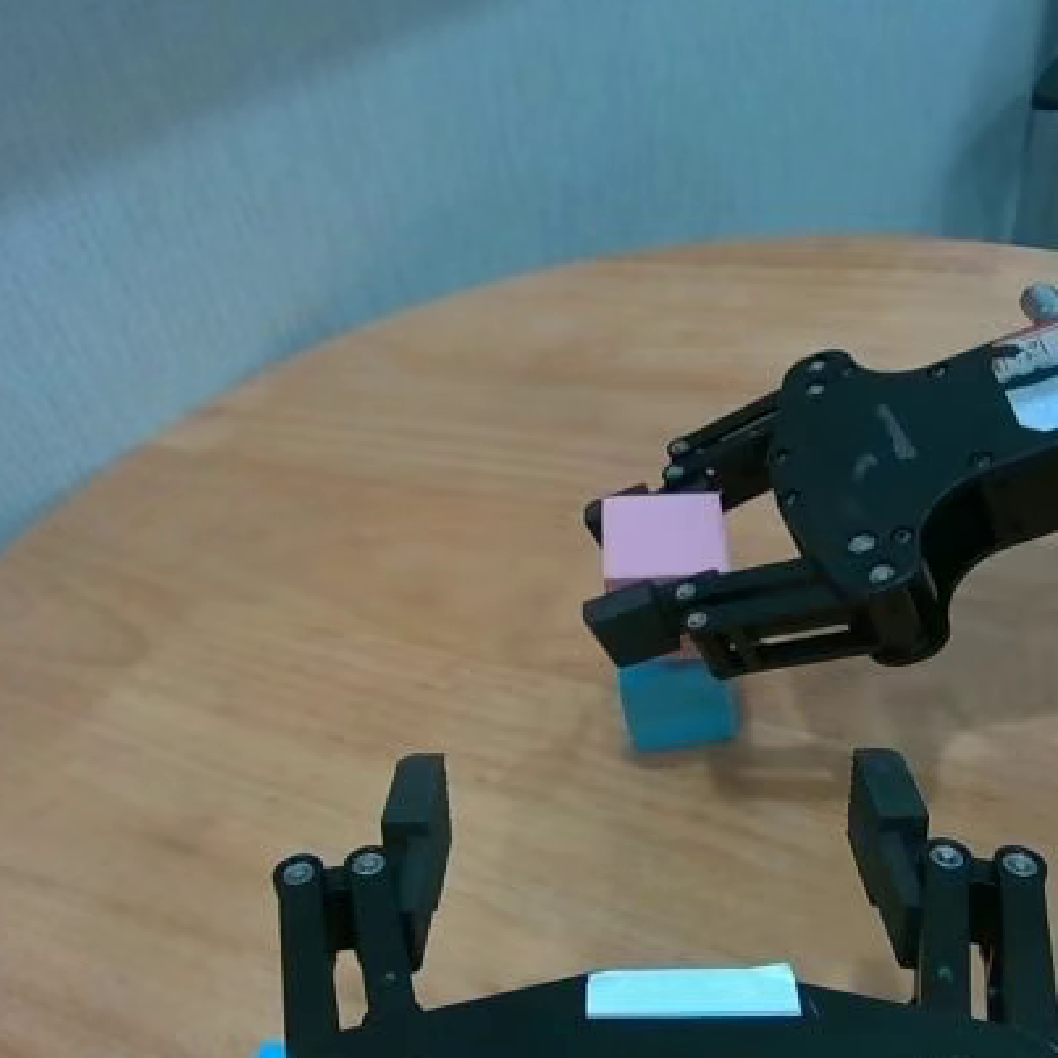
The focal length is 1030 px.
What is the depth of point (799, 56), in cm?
82.4
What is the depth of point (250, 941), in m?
0.269
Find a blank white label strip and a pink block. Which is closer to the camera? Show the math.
Blank white label strip: pixel (694, 996), depth: about 10.7 cm
Pink block: pixel (665, 542), depth: about 25.3 cm
Compare the depths: 10.7 < 25.3
Answer: blank white label strip
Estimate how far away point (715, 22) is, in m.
0.727
